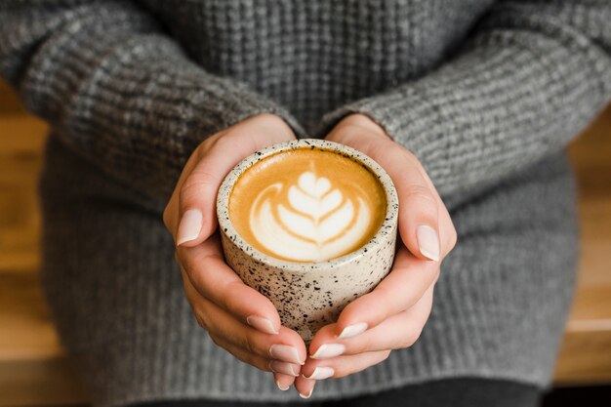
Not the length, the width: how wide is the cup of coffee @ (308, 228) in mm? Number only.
86
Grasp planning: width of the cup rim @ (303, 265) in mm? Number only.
85
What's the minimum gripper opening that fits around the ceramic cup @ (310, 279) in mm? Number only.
85
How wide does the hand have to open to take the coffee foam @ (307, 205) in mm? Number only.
75
